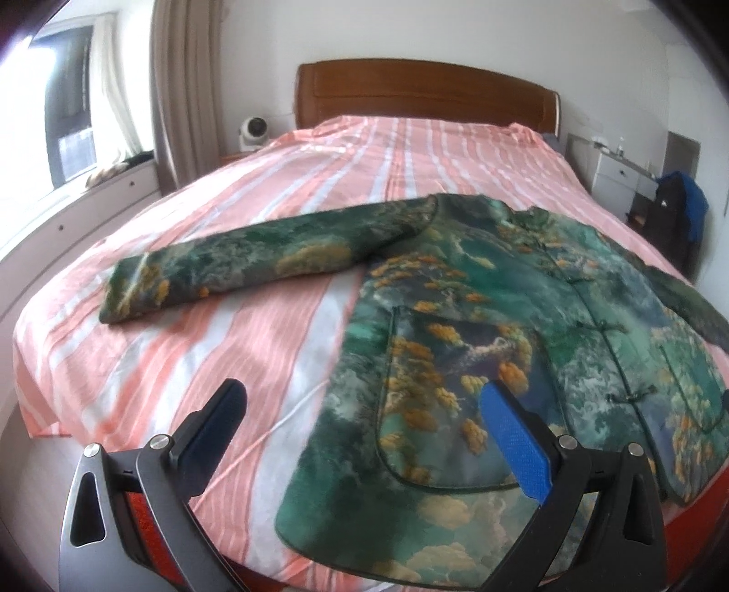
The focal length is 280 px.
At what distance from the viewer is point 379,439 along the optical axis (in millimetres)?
143

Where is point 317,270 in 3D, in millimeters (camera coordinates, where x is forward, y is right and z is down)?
(301, -47, -34)

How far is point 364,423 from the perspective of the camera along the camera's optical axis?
0.492 ft

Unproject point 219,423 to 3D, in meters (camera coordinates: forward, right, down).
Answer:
(0.081, -0.049, 0.042)

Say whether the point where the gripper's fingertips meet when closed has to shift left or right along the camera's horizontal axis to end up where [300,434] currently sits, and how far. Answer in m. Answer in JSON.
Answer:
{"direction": "left", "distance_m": 0.041}

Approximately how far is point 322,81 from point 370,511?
2067mm

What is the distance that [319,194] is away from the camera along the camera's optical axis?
1.798 ft

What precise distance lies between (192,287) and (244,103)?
7.163ft

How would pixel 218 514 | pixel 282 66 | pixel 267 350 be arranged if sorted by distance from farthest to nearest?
1. pixel 282 66
2. pixel 267 350
3. pixel 218 514

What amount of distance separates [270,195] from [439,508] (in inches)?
23.41

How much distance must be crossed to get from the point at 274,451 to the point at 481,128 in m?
1.813

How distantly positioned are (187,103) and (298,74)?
0.819m

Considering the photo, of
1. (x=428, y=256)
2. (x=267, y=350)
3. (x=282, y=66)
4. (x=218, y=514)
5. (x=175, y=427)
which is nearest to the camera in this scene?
(x=218, y=514)

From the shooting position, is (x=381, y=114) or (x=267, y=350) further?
(x=381, y=114)

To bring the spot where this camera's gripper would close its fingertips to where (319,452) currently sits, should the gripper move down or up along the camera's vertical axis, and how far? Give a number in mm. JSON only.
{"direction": "down", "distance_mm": 46}

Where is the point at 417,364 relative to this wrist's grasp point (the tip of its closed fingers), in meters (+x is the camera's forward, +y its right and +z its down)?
(0.054, 0.038, 0.008)

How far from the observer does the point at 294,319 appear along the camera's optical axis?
25.5 centimetres

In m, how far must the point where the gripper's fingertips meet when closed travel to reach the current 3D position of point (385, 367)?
0.056

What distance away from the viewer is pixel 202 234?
406 mm

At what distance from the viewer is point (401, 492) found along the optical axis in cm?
12.2

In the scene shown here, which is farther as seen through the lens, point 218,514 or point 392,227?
point 392,227

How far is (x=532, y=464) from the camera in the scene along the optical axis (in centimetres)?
6.0

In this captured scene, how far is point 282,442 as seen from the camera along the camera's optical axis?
0.166m

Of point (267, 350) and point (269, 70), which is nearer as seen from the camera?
point (267, 350)

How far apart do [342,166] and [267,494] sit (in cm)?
84.2

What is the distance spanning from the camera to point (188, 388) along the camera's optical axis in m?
0.190

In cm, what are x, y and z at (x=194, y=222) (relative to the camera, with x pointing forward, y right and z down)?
(43.6, -30.8, -14.6)
